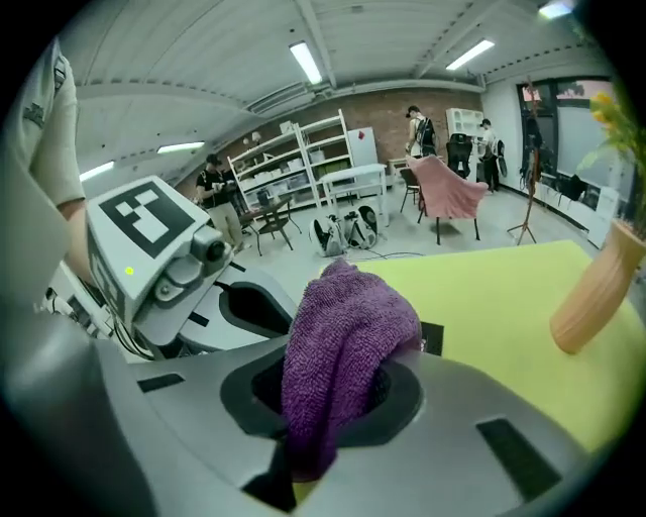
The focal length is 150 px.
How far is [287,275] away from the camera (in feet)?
5.605

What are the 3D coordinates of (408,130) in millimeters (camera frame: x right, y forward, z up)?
(1956, 2693, 2998)

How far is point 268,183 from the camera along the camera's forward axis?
358.1 cm

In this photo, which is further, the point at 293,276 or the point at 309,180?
the point at 309,180

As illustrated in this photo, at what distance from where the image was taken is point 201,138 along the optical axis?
273.4 centimetres

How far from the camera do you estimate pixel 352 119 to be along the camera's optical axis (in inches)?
110.20

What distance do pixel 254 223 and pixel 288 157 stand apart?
2031mm

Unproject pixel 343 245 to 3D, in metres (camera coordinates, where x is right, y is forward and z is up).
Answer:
(0.215, 1.711, 0.146)

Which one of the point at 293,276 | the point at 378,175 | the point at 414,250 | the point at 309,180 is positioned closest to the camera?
the point at 414,250

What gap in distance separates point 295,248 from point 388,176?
2911 millimetres

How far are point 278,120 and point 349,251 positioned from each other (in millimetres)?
3946

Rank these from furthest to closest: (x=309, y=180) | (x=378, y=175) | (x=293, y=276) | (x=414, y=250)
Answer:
(x=309, y=180)
(x=378, y=175)
(x=293, y=276)
(x=414, y=250)

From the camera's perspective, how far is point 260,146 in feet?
9.763

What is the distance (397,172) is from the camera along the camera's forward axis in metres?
2.965

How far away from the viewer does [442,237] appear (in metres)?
1.445

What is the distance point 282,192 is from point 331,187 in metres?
1.945

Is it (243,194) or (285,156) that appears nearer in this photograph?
(285,156)

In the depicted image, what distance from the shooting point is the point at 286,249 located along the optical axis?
87.38 inches

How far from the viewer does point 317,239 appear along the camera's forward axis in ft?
5.248

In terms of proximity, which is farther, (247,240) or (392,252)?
(247,240)

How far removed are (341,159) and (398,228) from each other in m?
2.293

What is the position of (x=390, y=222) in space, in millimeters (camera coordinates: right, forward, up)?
(911, 2008, 504)

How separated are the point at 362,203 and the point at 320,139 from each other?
1.938 meters
